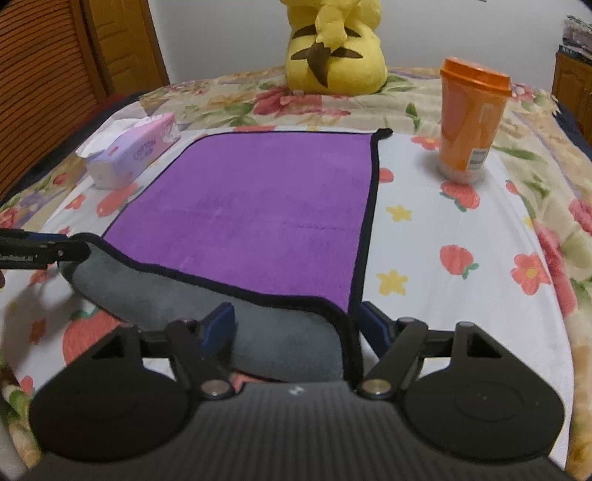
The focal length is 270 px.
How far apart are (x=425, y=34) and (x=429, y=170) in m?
1.380

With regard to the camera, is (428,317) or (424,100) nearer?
(428,317)

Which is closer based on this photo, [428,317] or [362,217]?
[428,317]

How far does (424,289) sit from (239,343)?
13.5 cm

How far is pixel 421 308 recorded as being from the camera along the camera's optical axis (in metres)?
0.175

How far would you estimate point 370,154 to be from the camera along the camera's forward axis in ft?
1.032

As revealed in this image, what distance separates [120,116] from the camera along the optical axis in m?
0.369

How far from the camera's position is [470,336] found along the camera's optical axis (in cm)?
7.7

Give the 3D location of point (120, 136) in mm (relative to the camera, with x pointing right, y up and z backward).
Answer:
(-283, 168, -346)

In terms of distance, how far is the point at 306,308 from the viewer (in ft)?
0.526

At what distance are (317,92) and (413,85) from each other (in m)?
0.268

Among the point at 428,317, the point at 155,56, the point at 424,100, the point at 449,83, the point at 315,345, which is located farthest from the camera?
the point at 155,56

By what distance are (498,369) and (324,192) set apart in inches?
9.27

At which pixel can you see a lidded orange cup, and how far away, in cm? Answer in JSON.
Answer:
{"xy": [470, 122], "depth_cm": 21.4}

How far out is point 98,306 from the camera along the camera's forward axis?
0.664 feet

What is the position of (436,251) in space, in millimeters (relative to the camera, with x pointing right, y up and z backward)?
(115, -8, -208)

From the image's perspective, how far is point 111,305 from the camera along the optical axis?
0.185 m

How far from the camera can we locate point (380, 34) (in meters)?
1.118
